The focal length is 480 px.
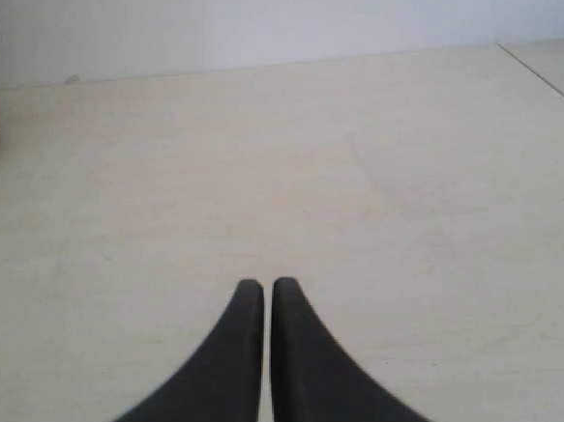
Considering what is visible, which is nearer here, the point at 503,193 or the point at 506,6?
the point at 503,193

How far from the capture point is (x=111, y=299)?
0.352 m

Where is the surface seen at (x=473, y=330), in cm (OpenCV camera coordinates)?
(12.4, 7.7, 31.8)

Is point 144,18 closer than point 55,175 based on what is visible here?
No

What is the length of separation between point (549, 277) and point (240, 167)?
283mm

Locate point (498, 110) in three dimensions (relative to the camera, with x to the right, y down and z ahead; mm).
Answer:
(249, -116, 554)

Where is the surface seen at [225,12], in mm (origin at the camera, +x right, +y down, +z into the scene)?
(-76, -268, 631)

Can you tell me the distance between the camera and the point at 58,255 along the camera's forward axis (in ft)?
1.284

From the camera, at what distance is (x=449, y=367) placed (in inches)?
11.75

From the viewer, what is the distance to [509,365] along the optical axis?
0.978 feet

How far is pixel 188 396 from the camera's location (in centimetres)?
6.9

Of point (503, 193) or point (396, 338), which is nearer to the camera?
point (396, 338)

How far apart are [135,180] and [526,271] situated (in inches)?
13.90

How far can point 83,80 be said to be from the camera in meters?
0.667

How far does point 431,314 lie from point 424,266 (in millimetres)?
46

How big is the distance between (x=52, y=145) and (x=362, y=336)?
0.413 meters

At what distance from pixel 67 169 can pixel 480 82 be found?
1.667ft

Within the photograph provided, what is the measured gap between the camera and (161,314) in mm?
340

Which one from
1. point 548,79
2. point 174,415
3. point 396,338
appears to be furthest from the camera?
point 548,79

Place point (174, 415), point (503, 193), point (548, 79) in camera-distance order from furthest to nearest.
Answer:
1. point (548, 79)
2. point (503, 193)
3. point (174, 415)

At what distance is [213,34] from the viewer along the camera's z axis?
0.649 meters

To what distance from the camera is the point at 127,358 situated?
31.2 centimetres

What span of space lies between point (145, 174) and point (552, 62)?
55.8 centimetres
